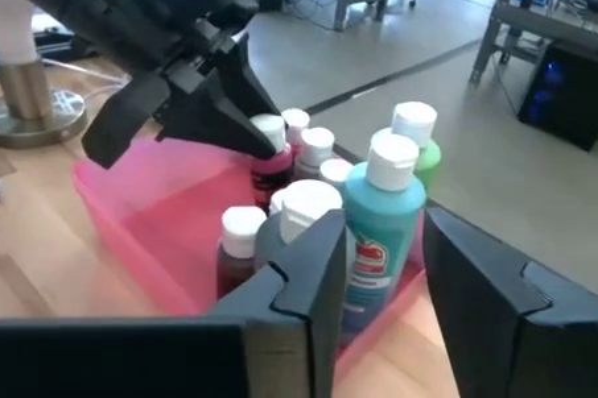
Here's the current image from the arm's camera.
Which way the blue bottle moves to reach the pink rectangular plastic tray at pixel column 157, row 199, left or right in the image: left.
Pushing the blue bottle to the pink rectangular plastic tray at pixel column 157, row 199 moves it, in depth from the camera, farther
